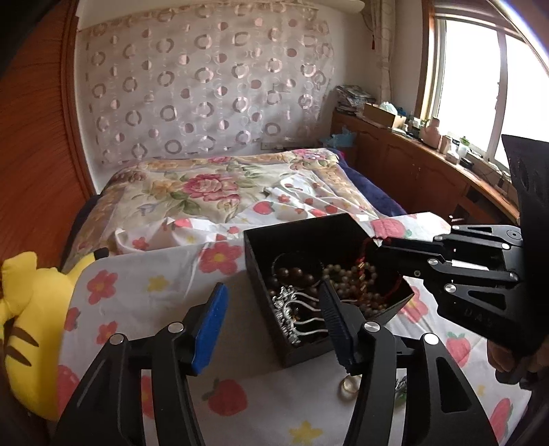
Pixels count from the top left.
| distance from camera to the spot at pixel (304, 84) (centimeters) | 159.7 |
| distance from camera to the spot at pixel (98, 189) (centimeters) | 153.5 |
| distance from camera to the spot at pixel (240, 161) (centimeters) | 116.2 |
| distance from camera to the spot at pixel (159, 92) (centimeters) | 127.4 |
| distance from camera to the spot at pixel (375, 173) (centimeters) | 157.3 |
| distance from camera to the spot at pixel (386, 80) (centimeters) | 139.4 |
